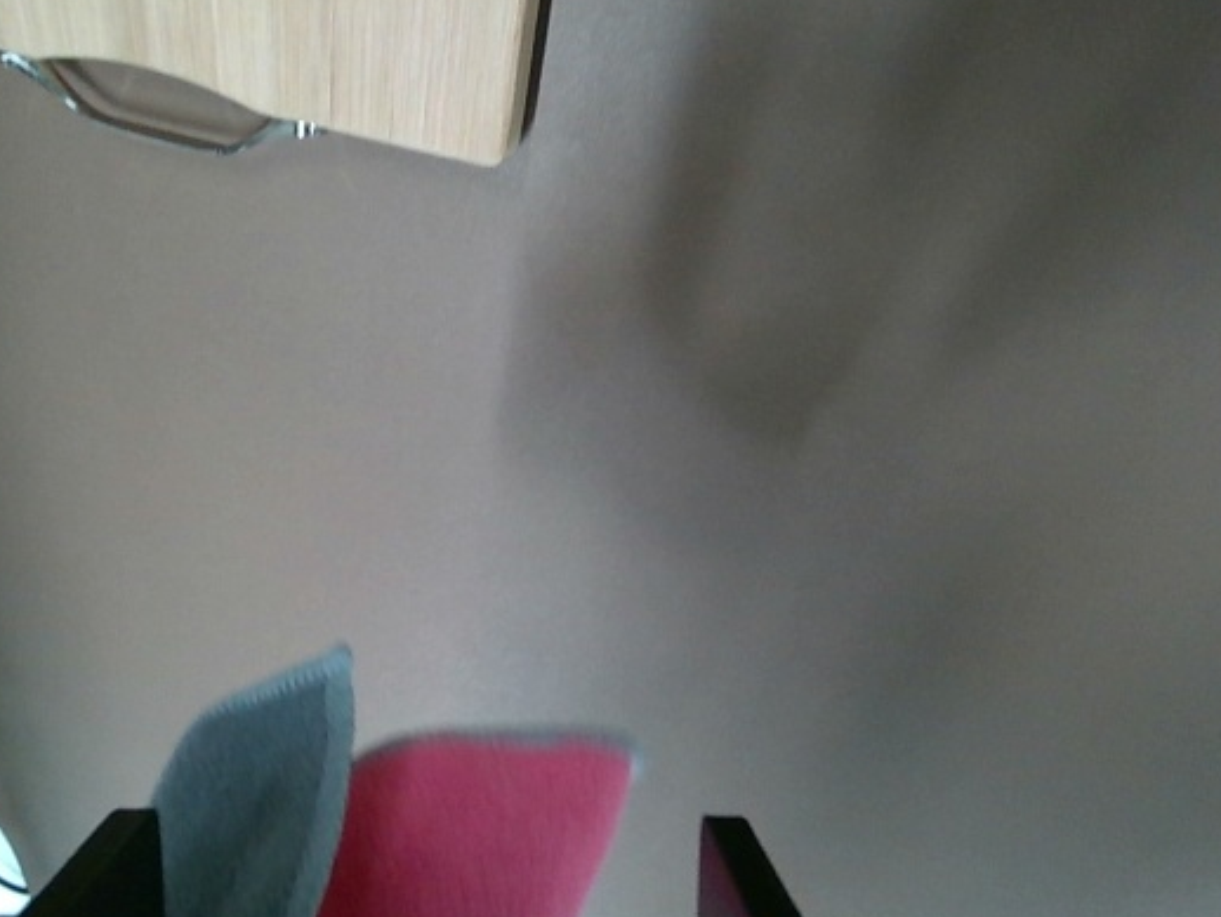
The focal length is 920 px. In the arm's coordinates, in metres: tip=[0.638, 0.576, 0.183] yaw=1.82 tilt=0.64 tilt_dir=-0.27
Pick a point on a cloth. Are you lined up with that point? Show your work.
Cloth: at (449, 899)
Going straight down, the gripper lands at: (647, 362)
Offset right in the image ≈ 0.003 m
Offset up in the image ≈ -0.018 m
Image right, in the arm's axes = (cos(yaw), sin(yaw)) = (cos(1.82), sin(1.82)) = (-0.247, 0.969)
Image up, in the arm's axes = (-sin(yaw), cos(yaw)) = (-0.969, -0.247)
Move = offset right × image right + offset up × image up = 0.003 × (-0.247, 0.969) + (-0.018) × (-0.969, -0.247) = (0.017, 0.007) m
New position = tip + move = (0.638, 0.576) + (0.017, 0.007) = (0.655, 0.583) m
Length of the move = √(0.017² + 0.007²) = 0.018 m
Lined up (within 0.02 m)? 0.018 < 0.02, so yes
